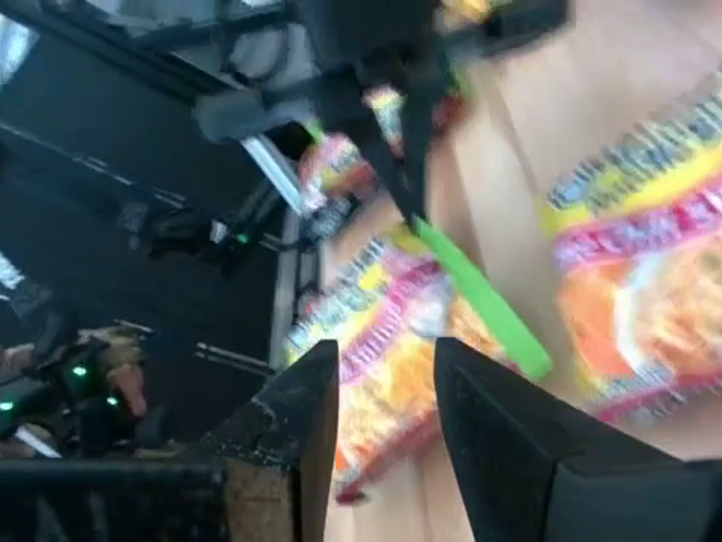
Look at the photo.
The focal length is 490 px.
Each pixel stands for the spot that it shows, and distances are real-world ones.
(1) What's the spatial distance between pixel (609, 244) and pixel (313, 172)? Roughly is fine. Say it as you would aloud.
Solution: thirty-three centimetres
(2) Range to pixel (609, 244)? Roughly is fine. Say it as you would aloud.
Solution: eighteen centimetres
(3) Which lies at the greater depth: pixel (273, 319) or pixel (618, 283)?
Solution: pixel (273, 319)
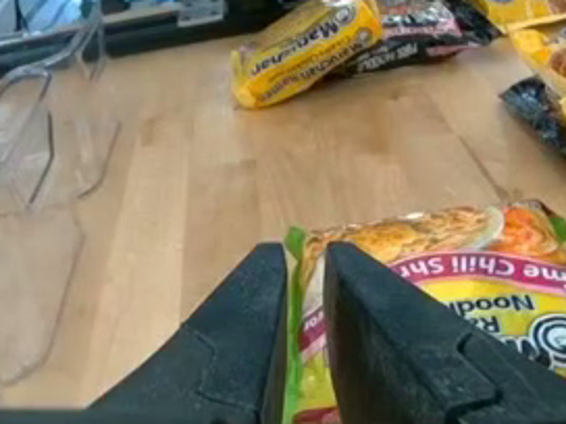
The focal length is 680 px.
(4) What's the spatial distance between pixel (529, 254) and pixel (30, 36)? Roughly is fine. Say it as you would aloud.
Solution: sixty-eight centimetres
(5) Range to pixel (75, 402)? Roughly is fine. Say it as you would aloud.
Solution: thirty centimetres
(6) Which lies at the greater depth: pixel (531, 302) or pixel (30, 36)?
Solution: pixel (30, 36)
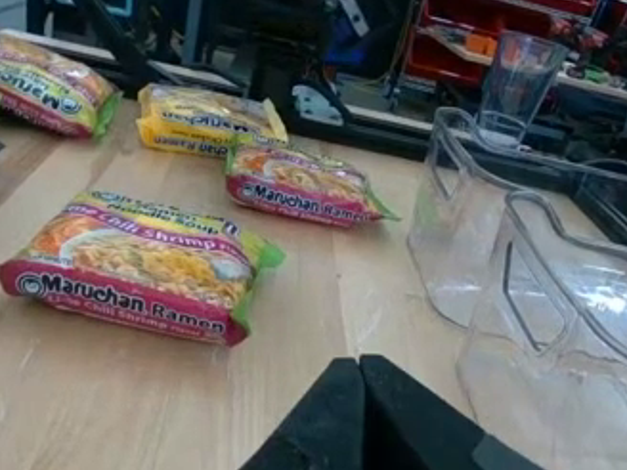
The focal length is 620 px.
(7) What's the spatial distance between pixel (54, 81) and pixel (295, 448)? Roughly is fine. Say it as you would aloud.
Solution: fifty-four centimetres
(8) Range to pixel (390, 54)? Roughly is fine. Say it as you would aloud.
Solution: three hundred ninety-five centimetres
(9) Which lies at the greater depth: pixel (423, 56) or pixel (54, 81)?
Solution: pixel (423, 56)
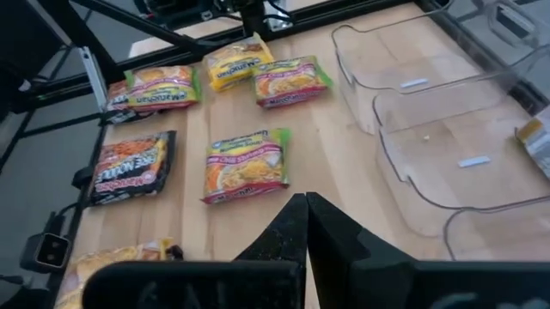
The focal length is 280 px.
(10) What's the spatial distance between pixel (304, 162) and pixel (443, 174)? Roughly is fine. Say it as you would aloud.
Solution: nineteen centimetres
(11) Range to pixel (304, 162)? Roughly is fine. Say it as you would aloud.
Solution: forty-three centimetres
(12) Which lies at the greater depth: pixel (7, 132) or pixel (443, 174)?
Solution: pixel (7, 132)
